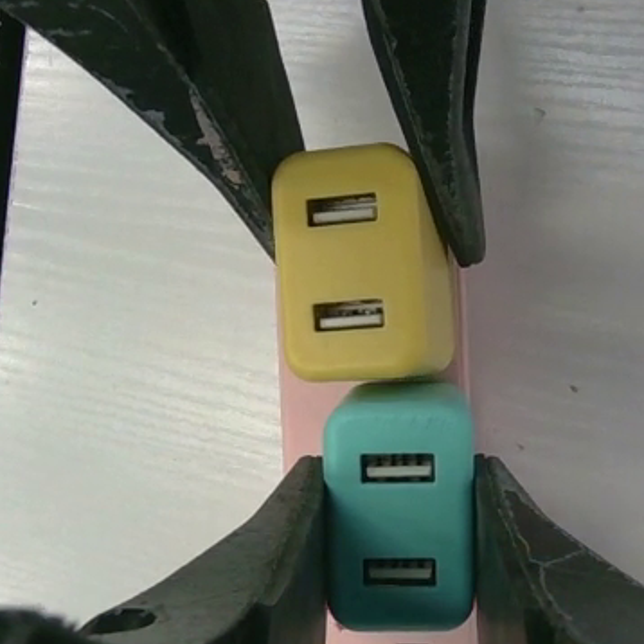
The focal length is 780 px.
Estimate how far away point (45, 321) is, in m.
0.23
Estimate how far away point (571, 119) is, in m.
0.20
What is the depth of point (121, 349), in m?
0.23
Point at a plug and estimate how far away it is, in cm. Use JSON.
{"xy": [364, 263], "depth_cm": 13.1}
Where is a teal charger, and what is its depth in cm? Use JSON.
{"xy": [400, 447], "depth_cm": 12.9}
